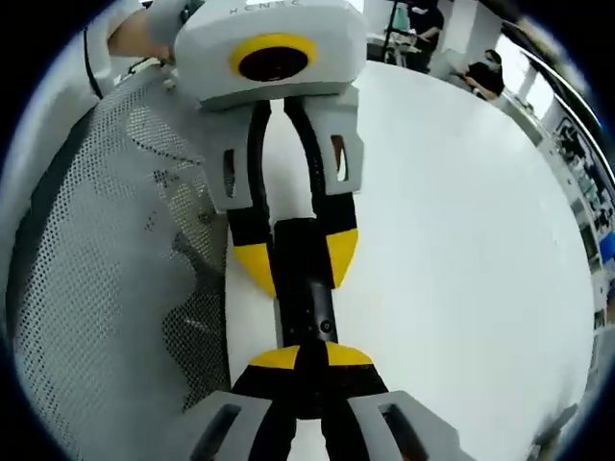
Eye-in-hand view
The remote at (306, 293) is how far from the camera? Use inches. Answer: It's roughly 6 inches from the lens.
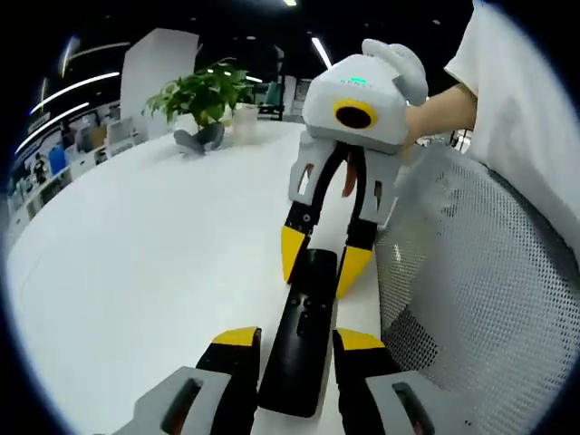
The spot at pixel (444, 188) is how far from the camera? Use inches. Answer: It's roughly 7 inches from the lens.
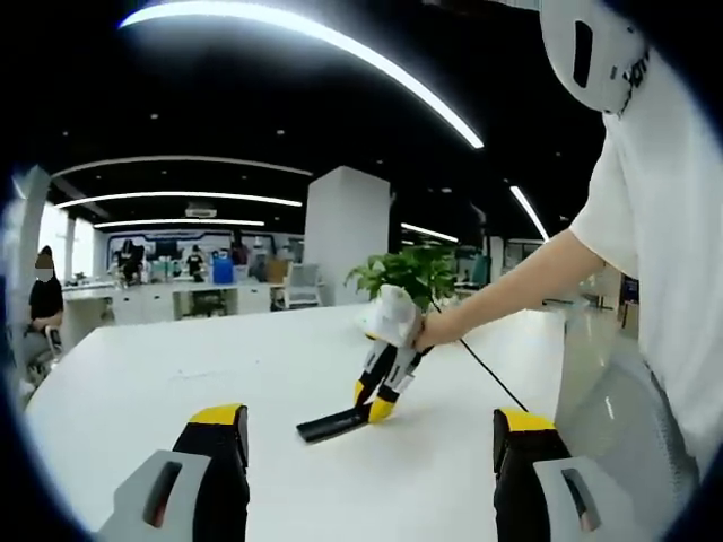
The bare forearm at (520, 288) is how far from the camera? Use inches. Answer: It's roughly 11 inches from the lens.
